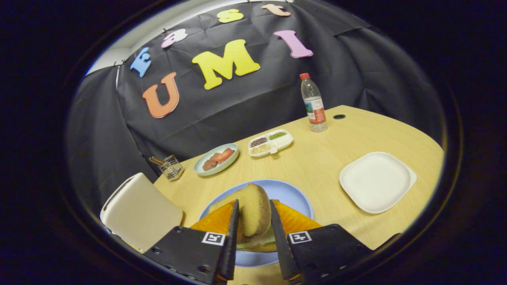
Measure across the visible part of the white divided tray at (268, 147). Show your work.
True size: about 17.0 cm
Edge pixels: (248, 151), (291, 135)
Size in pixels = sqrt((291 - 248)^2 + (151 - 135)^2) = 46 px
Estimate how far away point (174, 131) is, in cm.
69.3
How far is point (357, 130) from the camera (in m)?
0.332
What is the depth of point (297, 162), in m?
0.311
